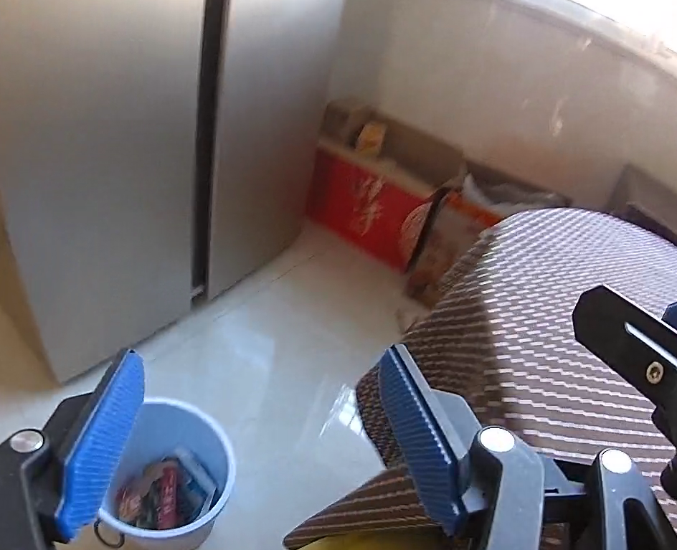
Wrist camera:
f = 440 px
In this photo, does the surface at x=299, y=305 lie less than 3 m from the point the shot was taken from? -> Yes.
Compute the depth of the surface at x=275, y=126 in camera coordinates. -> It's roughly 103.9 cm from the lens.
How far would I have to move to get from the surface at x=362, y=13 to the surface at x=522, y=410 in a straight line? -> Straight line: 148.6 cm.
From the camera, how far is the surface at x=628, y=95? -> Close to 102.9 cm.
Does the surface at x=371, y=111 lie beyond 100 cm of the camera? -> Yes.
